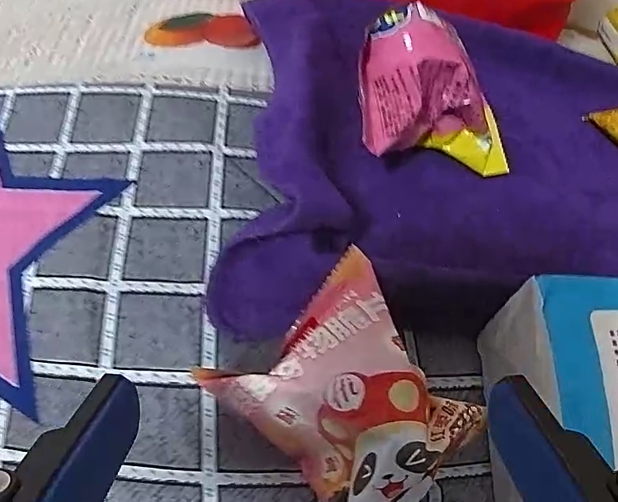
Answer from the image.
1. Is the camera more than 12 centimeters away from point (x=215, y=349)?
Yes
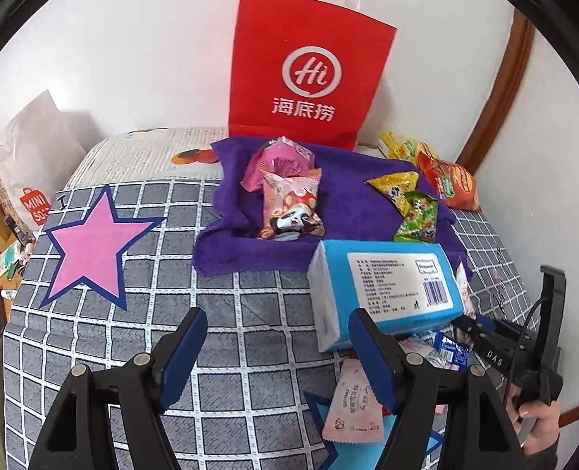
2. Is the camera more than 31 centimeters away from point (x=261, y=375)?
No
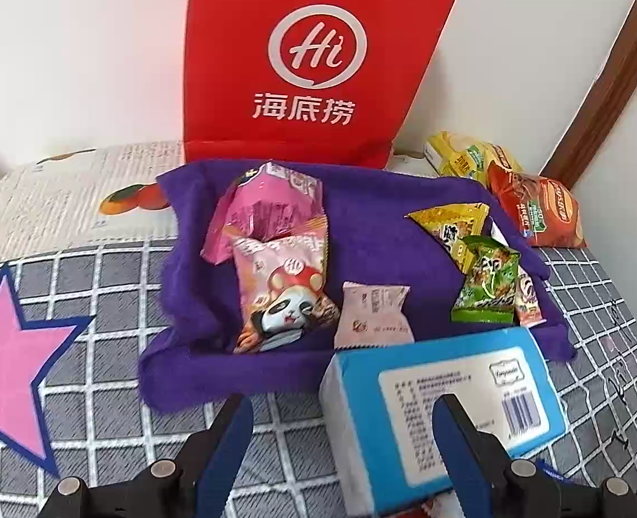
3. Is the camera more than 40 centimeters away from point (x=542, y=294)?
No
